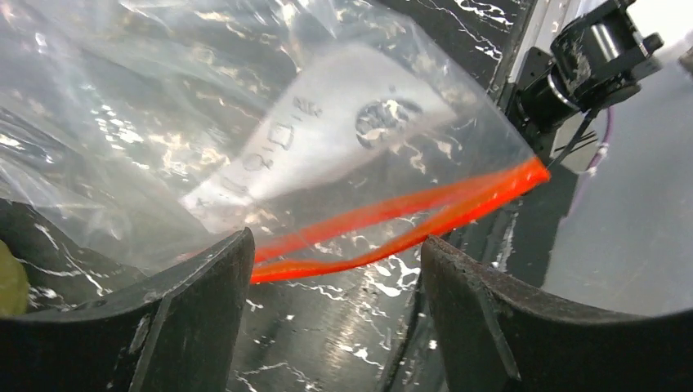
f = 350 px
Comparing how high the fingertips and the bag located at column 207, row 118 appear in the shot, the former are lower.
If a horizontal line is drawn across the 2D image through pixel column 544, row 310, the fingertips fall above it.
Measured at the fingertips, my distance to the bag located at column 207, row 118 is 260 millimetres.
